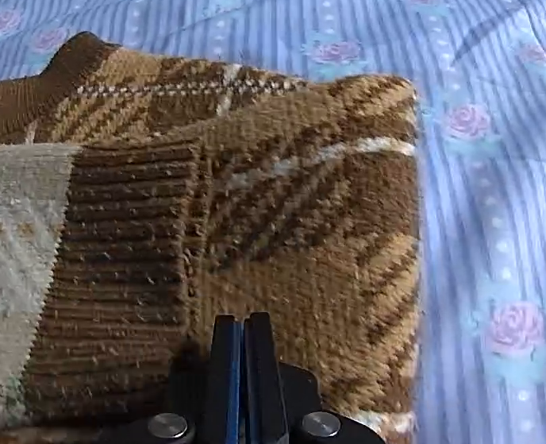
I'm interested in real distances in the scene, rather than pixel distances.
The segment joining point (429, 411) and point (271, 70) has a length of 6in.
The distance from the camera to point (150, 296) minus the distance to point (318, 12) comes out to -4in.
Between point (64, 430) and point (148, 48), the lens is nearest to point (64, 430).
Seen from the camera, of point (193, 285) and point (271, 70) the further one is point (271, 70).
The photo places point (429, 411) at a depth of 5in.
